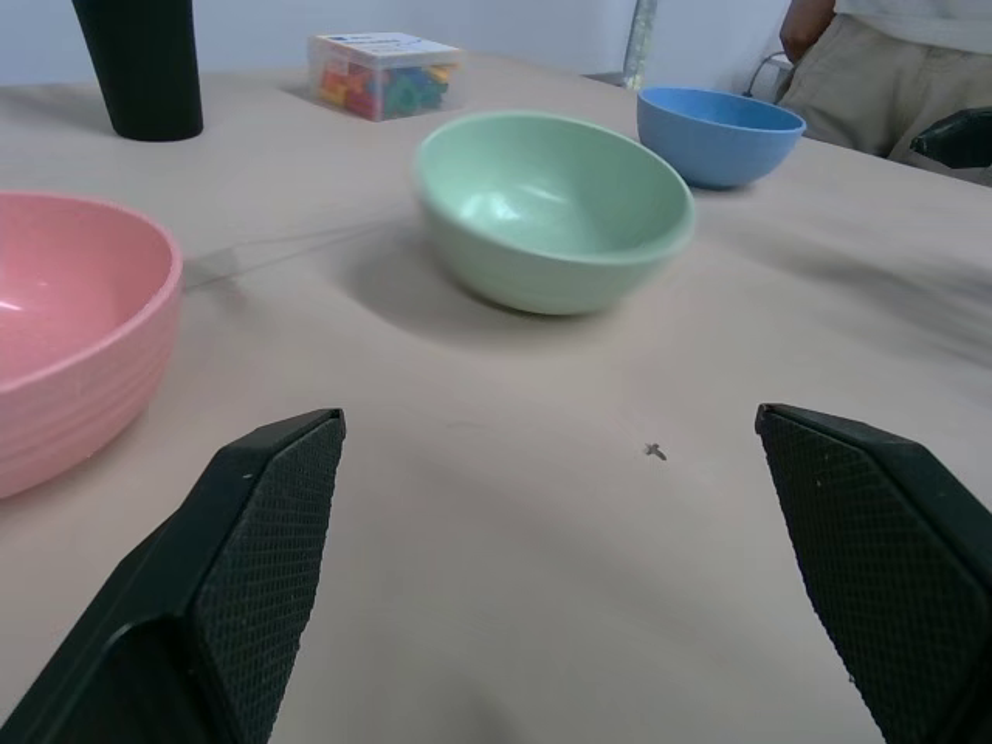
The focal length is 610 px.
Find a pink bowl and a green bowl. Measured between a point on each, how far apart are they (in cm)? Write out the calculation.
Pink bowl: at (90, 272), depth ≈ 23.1 cm
Green bowl: at (552, 213), depth ≈ 35.5 cm
Difference in the image plane ≈ 19.6 cm
Depth difference = 35.5 - 23.1 = 12.4 cm
Total distance = √(difference in the image plane² + depth difference²) = √(19.6² + 12.4²) = 23.2 cm
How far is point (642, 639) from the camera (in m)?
0.156
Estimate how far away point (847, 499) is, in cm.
7.8
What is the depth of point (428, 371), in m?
0.248
